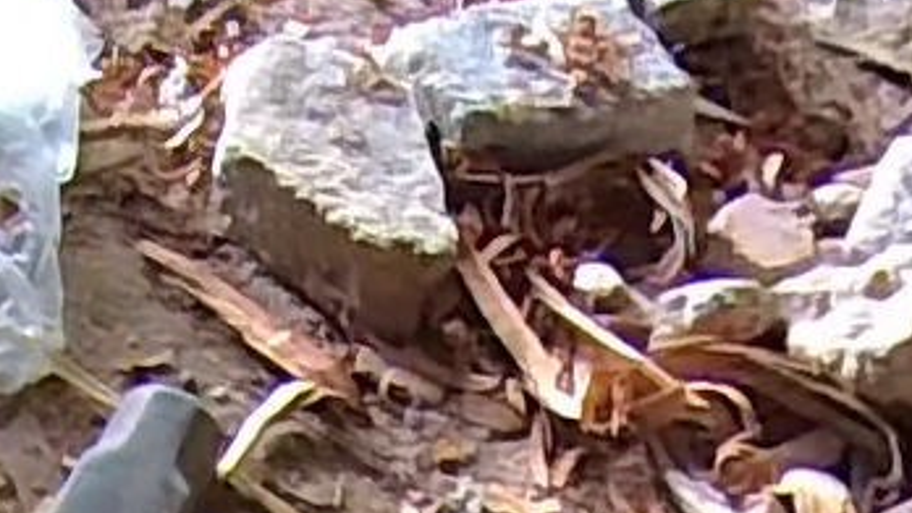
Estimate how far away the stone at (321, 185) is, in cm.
69.0
